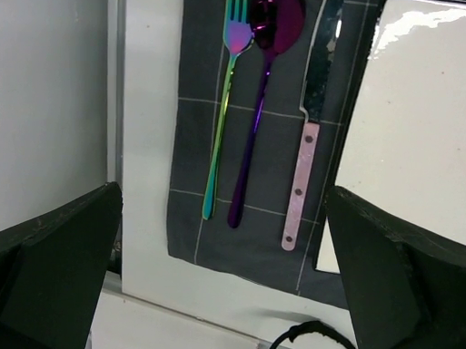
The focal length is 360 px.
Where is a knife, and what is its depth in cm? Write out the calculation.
Location: (327, 30)
Endpoints: (300, 95), (323, 100)
Size in pixels = √((323 − 300)² + (100 − 95)²) = 24 px
Actual size ≈ 1.8 cm
Depth = focal length × actual size / size in pixels = 360 × 1.8 / 24 = 27.0 cm
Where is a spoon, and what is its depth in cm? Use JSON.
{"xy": [278, 3], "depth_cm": 23.1}
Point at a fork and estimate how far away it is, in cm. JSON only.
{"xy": [238, 38], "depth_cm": 27.0}
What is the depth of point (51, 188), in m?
0.402
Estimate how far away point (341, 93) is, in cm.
26.3
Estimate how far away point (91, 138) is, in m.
0.439
